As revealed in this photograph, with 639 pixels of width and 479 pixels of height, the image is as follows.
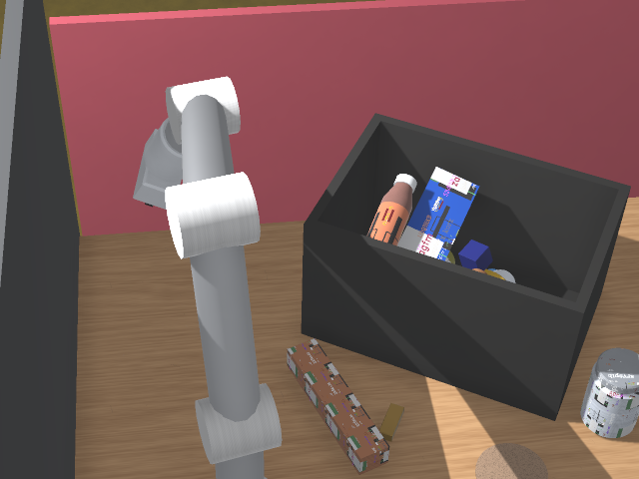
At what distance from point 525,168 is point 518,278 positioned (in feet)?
0.69

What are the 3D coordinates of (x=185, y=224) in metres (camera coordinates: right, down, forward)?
(-0.135, -0.016, 1.214)

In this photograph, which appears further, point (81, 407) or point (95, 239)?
point (95, 239)

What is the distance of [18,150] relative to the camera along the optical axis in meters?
1.25

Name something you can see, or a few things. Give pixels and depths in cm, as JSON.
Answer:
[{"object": "jar", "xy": [612, 394], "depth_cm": 156.8}, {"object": "box", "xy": [337, 406], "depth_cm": 161.0}]

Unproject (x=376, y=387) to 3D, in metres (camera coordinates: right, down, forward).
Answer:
(0.080, 0.207, 1.683)

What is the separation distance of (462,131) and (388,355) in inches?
22.15

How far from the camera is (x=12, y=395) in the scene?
1.09 m

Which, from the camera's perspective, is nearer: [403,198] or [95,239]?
[403,198]

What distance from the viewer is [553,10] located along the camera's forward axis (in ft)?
6.42

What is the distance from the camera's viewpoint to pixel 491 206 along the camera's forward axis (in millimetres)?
1776

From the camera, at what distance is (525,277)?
1.84 metres

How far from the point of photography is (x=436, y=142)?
1739 mm

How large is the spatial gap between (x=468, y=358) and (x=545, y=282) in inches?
10.17

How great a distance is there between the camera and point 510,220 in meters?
1.78

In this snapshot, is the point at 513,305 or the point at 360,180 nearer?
the point at 513,305

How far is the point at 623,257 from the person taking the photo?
187.9cm

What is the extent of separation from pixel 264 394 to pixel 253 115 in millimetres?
760
